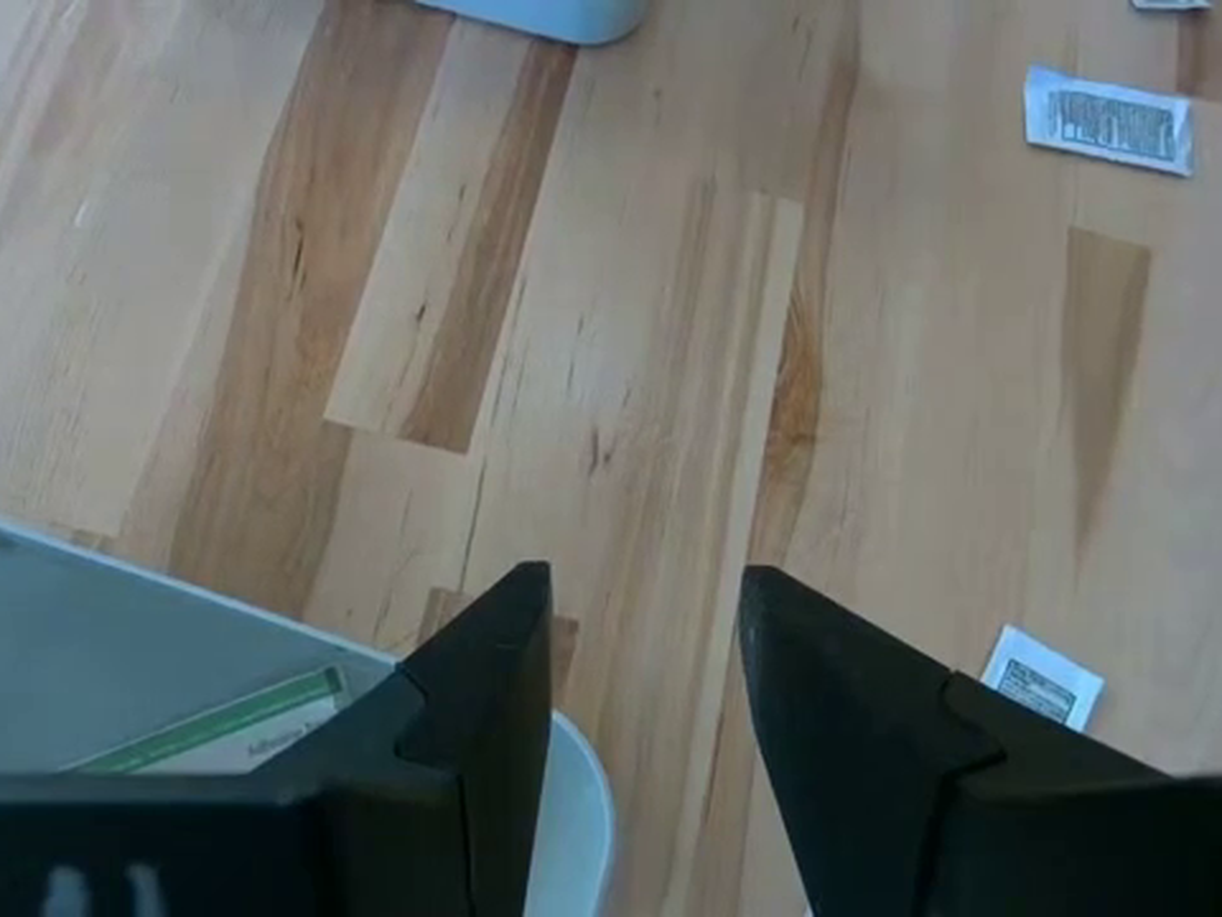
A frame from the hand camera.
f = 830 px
Q: If the robot pushed the green-white strip sideways toward the small white packet at (1095, 118), would it push to the right or left, as seen by the camera?
A: right
Q: Scanning the image column by column from left to right, which do you reach first, the green-white strip or the small white packet at (1095, 118)?
A: the green-white strip
Q: To keep the green-and-white strip packet at (225, 739) in the shot while discarding one half, left or right, which half goes?
A: right
